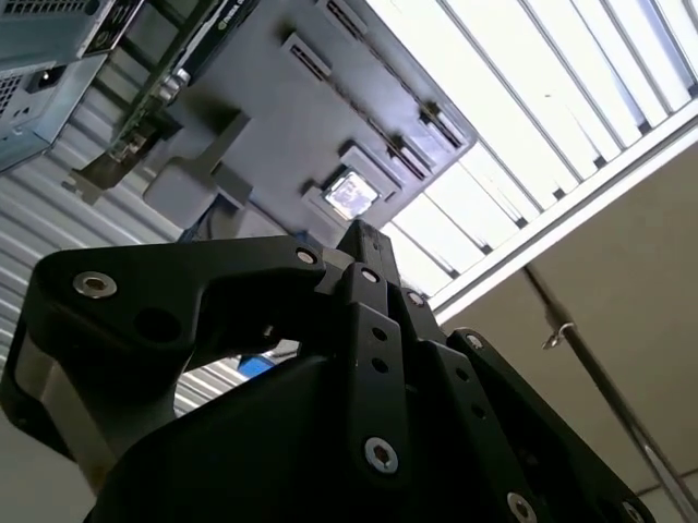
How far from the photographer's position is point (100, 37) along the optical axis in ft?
0.896

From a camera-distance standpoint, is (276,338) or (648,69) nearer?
(276,338)

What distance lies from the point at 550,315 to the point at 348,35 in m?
0.470

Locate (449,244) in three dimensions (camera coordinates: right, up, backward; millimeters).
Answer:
(95, 15, -404)

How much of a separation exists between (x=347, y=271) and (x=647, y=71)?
34.0cm

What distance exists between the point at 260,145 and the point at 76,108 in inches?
5.67

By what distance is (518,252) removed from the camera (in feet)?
1.347

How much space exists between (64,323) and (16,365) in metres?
0.019

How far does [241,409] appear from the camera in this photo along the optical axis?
68 millimetres

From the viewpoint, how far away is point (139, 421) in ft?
0.214

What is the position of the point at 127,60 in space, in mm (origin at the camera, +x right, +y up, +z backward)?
(-163, 148, -315)

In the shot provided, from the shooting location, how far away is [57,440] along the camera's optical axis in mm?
75

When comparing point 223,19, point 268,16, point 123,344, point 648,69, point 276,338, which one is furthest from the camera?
point 648,69

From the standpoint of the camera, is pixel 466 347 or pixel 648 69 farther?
pixel 648 69

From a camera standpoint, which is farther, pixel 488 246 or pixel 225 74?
pixel 488 246

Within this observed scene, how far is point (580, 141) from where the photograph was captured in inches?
13.89

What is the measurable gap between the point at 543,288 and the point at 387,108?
429 millimetres

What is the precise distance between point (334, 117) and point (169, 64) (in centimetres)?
12.7

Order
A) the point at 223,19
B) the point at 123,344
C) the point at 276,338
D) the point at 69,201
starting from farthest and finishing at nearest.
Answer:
the point at 69,201 > the point at 223,19 > the point at 276,338 > the point at 123,344

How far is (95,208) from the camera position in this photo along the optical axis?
0.379 m

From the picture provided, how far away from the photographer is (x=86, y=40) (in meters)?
0.256

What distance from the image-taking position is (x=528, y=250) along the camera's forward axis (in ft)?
1.336

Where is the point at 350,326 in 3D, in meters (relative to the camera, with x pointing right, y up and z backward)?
(0.001, -0.014, -0.090)
